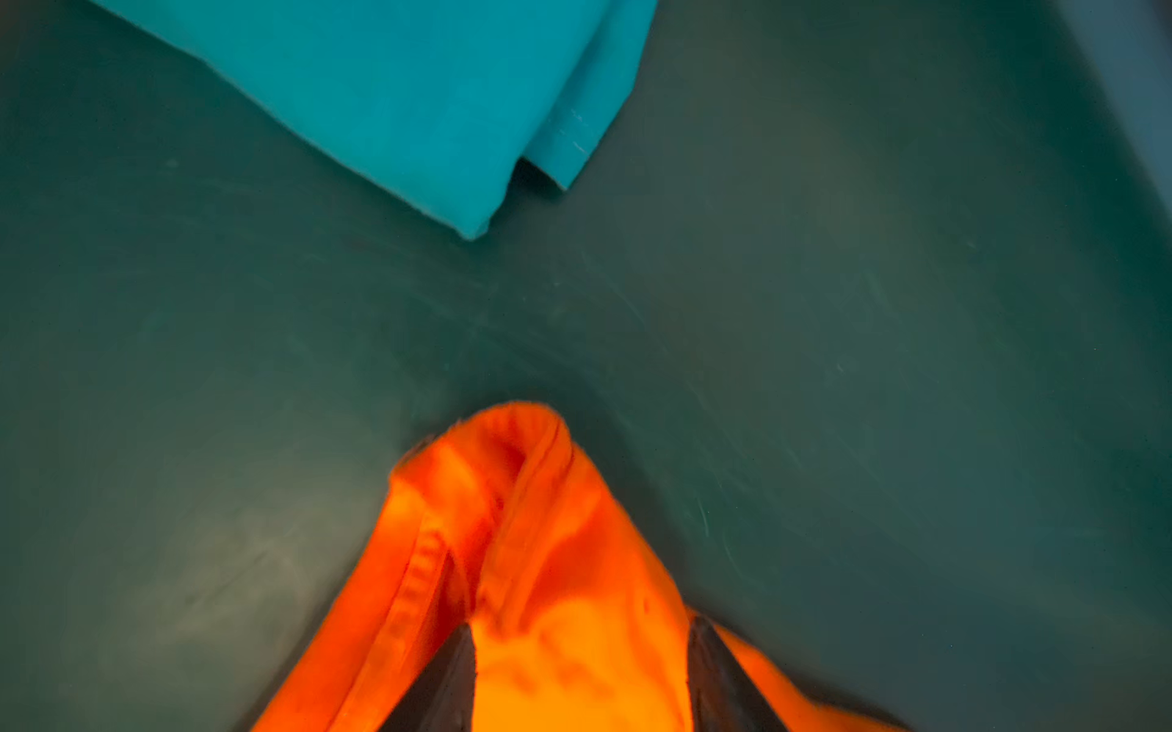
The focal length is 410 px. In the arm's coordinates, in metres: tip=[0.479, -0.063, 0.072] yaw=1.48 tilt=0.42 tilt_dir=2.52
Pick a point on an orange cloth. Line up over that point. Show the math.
Orange cloth: at (531, 562)
Where the gripper would land: (554, 553)
Gap right in the image: about -0.007 m
Gap up in the image: about -0.002 m
Image right, in the arm's axes = (cos(yaw), sin(yaw)) = (cos(1.48), sin(1.48)) = (0.091, 0.996)
Image up, in the arm's axes = (-sin(yaw), cos(yaw)) = (-0.996, 0.091)
Move = gap right * image right + gap up * image up = -0.007 * (0.091, 0.996) + (-0.002) * (-0.996, 0.091) = (0.001, -0.007) m
Goal = tip + move = (0.479, -0.063) + (0.001, -0.007) = (0.480, -0.070) m
Distance to move = sqrt(0.001^2 + (-0.007)^2) = 0.007 m
Lined up before the move (within 0.02 m)? 0.007 < 0.02, so yes
